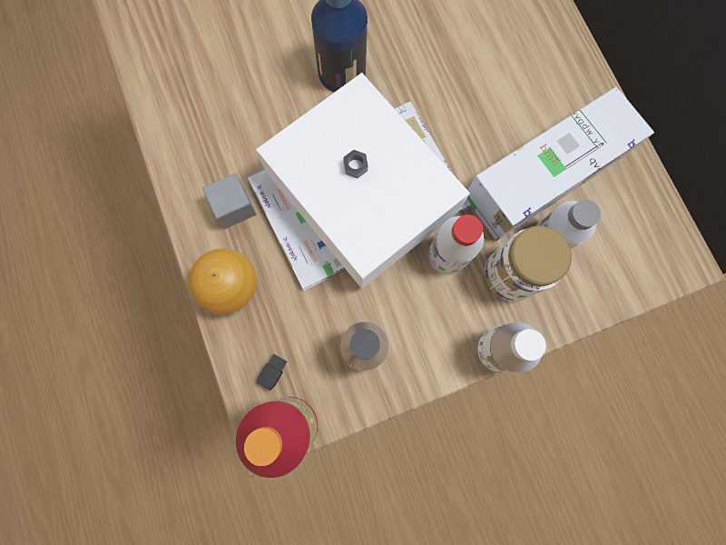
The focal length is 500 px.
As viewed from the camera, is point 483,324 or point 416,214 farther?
point 483,324

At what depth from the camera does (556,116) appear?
2.187ft

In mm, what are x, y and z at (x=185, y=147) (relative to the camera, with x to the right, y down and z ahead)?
(-231, -162, 650)

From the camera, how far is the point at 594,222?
0.530 m

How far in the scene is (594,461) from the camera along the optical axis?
4.574ft

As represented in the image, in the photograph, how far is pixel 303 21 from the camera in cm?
69.0

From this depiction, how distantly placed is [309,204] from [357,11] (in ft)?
0.726

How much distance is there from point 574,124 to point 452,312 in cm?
26.5

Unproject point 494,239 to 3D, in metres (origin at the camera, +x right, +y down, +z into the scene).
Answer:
(0.166, -0.042, 0.631)

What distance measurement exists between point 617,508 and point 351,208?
1300 mm

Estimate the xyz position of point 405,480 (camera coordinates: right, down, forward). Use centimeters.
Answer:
(11.6, 57.2, 137.7)

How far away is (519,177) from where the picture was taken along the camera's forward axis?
575 millimetres

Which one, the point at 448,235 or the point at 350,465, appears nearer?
the point at 448,235

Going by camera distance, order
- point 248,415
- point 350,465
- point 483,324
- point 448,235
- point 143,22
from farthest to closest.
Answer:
point 350,465, point 143,22, point 483,324, point 448,235, point 248,415

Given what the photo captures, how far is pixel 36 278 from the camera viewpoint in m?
1.475

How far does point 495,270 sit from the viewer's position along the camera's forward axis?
57.2cm

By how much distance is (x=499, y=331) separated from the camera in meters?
0.522

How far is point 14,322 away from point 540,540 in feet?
5.264

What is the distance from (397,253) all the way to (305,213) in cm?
11.5

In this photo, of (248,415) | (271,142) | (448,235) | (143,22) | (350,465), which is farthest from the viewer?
(350,465)

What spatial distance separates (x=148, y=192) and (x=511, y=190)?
127.9 cm

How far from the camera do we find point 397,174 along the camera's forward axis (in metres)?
0.562

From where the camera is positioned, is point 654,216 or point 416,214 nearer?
point 416,214
